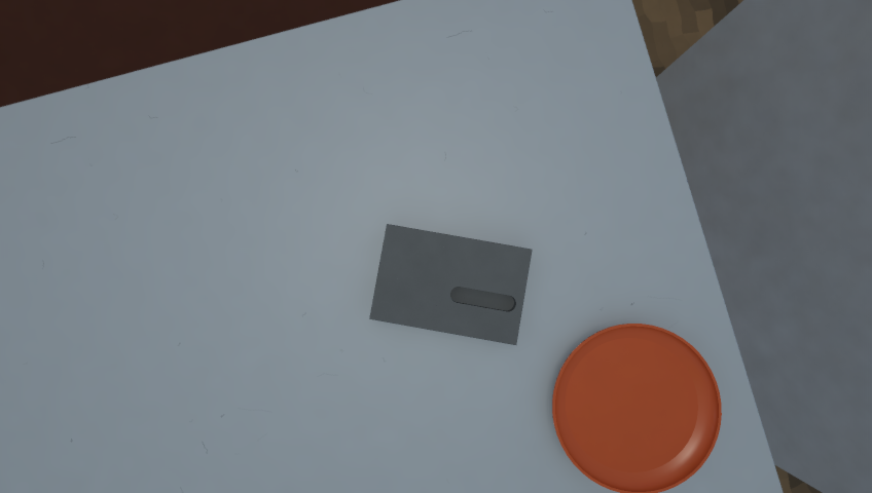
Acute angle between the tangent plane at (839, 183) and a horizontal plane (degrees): 90
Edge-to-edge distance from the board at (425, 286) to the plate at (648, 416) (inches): 1.7
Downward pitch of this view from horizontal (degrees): 87
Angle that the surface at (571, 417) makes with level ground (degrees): 2
